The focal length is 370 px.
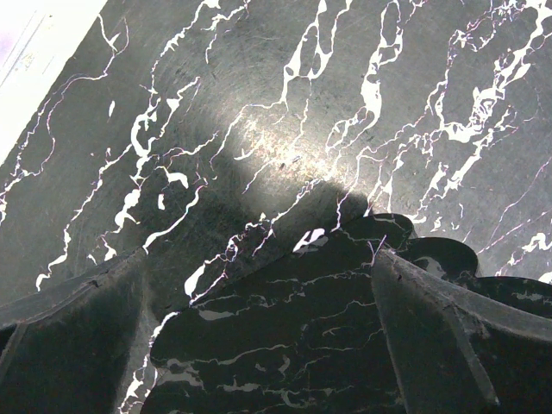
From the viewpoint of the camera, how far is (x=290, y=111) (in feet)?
0.86

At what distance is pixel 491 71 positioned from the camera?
28.9cm

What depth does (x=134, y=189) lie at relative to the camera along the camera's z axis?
0.25 m

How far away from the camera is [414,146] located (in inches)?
11.41

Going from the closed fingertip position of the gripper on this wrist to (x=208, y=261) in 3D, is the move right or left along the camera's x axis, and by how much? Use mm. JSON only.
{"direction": "left", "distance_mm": 44}

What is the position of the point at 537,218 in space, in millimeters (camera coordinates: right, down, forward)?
(230, 10, 330)

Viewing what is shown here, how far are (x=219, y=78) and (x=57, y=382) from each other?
0.21 meters

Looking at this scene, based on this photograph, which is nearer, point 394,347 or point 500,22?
point 394,347

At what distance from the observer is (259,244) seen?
0.28 metres

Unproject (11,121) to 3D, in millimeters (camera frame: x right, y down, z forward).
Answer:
(-167, -54, 229)

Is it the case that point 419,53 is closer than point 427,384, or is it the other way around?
point 427,384

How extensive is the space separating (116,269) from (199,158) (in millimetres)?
157

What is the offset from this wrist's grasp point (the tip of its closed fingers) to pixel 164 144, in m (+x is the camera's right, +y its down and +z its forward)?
(-0.069, -0.062, 0.102)

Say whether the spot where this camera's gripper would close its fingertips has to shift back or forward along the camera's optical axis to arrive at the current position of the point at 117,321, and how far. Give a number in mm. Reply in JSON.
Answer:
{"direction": "back", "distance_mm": 39}

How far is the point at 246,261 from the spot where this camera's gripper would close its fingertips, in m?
0.14

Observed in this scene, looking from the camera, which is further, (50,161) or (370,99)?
(370,99)

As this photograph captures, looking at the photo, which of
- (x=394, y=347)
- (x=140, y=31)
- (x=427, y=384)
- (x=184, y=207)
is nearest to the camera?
(x=427, y=384)

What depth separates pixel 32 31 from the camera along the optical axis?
0.22 m

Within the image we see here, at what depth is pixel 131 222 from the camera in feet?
0.85

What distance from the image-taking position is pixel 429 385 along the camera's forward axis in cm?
10.3

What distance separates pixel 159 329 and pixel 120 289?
0.599ft

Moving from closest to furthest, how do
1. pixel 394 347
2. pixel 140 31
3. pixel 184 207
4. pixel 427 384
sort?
pixel 427 384 < pixel 394 347 < pixel 140 31 < pixel 184 207

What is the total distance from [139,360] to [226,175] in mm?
158

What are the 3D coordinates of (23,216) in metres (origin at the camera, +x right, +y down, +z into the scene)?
(-0.169, 0.007, 0.242)

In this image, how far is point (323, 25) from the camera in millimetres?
255

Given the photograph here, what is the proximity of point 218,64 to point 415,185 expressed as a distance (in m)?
0.17

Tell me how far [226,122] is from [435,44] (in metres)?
0.16
